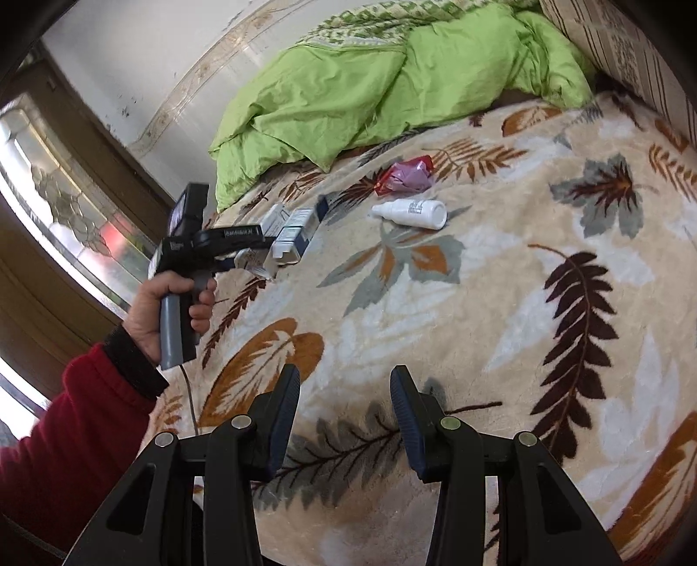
> Compute the norm of the vector from the bottle at (411,212) to the surface at (394,72). Report lengths in centimeters. Reply in plain English.
Approximately 41.2 cm.
> From where this photo was taken, how far away is the surface at (394,72) (centimeters)? Reply in plain English.
Close to 39.9 cm.
> I need to know which is nearer the camera, the surface at (517,216) or the bottle at (411,212). Reply in plain English.
The surface at (517,216) is the nearer one.
> Which is further off, the surface at (289,446) or the surface at (551,348)? Reply in plain English.
The surface at (289,446) is the more distant one.
